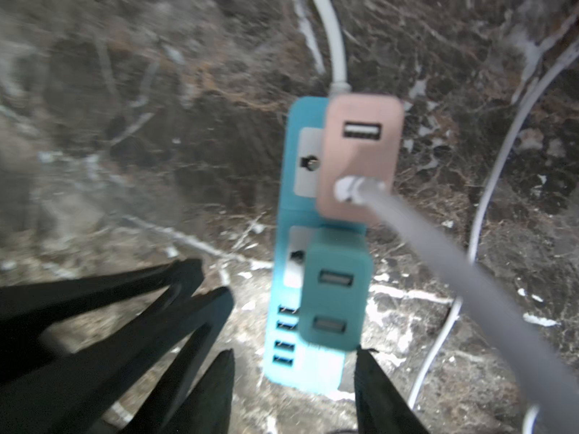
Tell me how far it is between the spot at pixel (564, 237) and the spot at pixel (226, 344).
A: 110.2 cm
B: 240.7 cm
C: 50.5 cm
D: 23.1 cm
D
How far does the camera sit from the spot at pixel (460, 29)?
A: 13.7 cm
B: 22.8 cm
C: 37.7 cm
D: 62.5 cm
A
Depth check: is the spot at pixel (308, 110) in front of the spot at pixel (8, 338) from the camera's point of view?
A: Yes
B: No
B
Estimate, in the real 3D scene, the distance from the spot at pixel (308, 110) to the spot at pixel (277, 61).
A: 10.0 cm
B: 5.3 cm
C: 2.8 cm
B
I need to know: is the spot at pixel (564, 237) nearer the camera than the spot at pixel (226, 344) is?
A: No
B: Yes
B
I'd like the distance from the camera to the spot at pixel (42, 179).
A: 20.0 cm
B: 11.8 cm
A
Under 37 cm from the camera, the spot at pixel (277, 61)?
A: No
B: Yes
B
